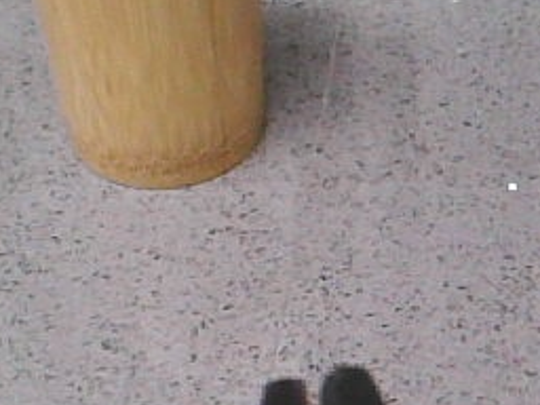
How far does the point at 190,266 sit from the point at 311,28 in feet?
0.464

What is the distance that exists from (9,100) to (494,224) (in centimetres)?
20.1

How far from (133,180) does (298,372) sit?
0.329 ft

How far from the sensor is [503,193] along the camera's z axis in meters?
0.391

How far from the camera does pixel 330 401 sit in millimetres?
105

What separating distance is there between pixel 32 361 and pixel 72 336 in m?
0.015

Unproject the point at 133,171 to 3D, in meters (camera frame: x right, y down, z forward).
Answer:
(-0.050, -0.011, 0.386)

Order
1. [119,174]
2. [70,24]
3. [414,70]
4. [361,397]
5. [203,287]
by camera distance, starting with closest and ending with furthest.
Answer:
[361,397] < [70,24] < [203,287] < [119,174] < [414,70]

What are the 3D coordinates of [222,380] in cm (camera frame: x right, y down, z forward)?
(-1.5, 5.8, 33.9)

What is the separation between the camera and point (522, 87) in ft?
1.410

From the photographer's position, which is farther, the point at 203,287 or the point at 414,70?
the point at 414,70

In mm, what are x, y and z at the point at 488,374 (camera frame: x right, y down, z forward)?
(71, 56, 339)

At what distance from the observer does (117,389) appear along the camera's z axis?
0.337m

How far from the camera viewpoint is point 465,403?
33.1 cm

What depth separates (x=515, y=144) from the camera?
40.8 centimetres

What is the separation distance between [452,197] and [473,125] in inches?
1.62

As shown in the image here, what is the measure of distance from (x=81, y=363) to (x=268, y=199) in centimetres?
9.3

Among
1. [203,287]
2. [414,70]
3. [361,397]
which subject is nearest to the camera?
[361,397]

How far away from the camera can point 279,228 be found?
0.380 metres

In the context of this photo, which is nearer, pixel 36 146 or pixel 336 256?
pixel 336 256

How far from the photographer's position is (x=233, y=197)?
39.1 centimetres

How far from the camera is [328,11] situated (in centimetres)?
46.6
